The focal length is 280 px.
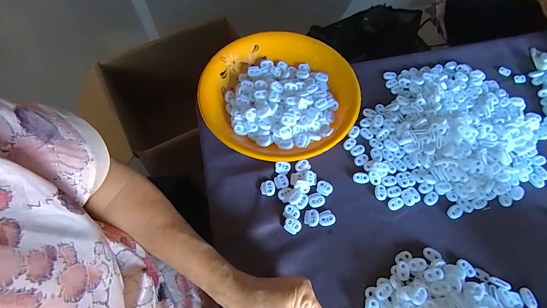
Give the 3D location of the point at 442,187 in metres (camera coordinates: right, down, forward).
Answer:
(0.240, 0.047, 0.397)

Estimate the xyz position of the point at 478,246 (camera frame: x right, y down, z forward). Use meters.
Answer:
(0.272, 0.122, 0.370)

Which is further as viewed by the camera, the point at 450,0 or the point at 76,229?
the point at 450,0

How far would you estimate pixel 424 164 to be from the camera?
0.41 meters

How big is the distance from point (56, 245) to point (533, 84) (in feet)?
2.31

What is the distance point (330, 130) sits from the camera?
409 millimetres

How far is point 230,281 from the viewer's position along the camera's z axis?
0.28 metres

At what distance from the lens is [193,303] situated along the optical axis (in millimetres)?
314

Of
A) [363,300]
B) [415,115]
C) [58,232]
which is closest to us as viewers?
[58,232]

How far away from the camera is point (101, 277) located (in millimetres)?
219

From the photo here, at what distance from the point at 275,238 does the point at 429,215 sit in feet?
0.71

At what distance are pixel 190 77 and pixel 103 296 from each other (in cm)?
92.6

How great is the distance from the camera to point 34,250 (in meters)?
0.17

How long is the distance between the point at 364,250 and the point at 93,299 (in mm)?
295

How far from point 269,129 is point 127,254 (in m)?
0.23

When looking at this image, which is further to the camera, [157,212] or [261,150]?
[261,150]

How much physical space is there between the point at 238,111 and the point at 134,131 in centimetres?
93.3

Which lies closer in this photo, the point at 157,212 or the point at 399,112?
the point at 157,212

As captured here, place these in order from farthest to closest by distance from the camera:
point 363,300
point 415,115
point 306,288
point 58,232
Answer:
point 415,115 > point 363,300 > point 306,288 > point 58,232

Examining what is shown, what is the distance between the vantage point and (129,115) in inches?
45.19

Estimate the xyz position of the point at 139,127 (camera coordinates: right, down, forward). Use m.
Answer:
(-0.560, -0.113, 1.185)

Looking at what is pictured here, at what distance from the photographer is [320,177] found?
1.333 ft

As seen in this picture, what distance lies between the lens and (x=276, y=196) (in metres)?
0.39
